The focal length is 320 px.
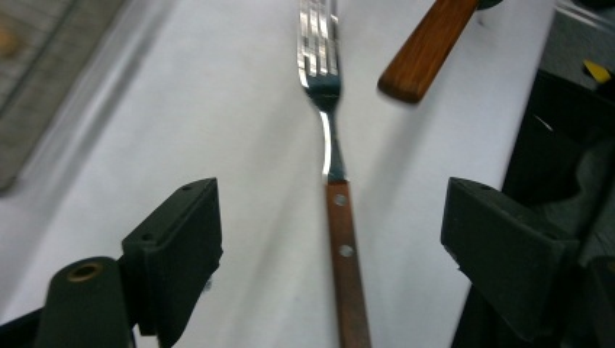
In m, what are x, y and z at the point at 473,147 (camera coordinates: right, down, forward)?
(0.102, -0.017, 0.192)

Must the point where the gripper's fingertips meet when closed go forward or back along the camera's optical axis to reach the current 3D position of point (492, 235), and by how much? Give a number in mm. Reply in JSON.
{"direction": "back", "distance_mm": 34}

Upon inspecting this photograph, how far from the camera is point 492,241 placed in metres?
0.079

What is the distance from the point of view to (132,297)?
6.5 centimetres

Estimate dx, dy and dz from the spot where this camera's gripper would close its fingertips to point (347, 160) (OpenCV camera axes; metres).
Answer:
(0.014, -0.016, 0.069)

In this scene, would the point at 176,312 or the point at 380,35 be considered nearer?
the point at 176,312

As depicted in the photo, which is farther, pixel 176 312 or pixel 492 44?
pixel 492 44

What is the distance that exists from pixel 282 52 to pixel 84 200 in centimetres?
13.7

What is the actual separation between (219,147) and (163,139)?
0.102 ft

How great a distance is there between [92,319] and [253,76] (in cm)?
15.7

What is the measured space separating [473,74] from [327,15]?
0.330 feet

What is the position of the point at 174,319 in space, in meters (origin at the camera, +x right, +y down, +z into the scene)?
(-0.029, 0.032, 0.069)

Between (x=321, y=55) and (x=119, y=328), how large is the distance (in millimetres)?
176

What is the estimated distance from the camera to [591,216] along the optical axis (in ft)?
0.790

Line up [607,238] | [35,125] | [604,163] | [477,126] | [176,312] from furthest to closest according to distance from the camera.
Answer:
[604,163]
[607,238]
[477,126]
[35,125]
[176,312]

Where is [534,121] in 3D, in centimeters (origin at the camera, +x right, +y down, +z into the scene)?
(18.9, -4.4, 26.0)

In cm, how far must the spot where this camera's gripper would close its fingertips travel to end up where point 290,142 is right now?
7.5

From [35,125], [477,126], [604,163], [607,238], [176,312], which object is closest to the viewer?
[176,312]

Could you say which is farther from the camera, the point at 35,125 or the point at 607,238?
the point at 607,238

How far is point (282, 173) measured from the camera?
0.178 meters

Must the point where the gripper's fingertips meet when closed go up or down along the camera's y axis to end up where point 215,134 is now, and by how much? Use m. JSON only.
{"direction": "up", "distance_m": 0.030}

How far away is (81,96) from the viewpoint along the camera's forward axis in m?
0.173

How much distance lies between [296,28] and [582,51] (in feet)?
3.751

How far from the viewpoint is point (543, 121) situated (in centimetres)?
29.1

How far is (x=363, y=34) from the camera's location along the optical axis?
197mm

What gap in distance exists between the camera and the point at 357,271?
0.165m

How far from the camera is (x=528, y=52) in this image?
0.206m
